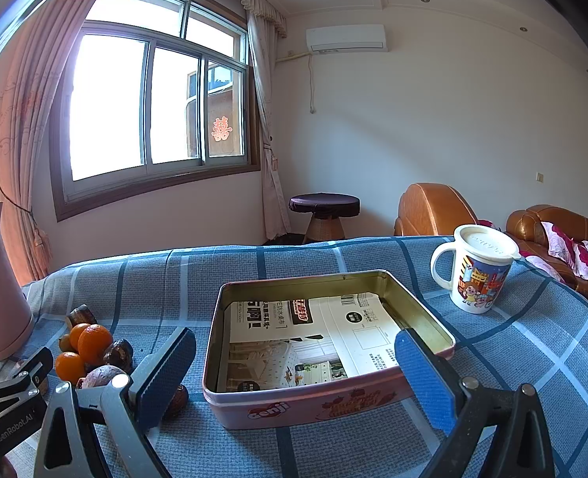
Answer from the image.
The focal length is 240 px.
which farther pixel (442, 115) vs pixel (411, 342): pixel (442, 115)
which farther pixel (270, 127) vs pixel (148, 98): pixel (270, 127)
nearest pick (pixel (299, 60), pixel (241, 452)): pixel (241, 452)
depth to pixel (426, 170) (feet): 6.7
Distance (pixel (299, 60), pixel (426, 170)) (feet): 5.7
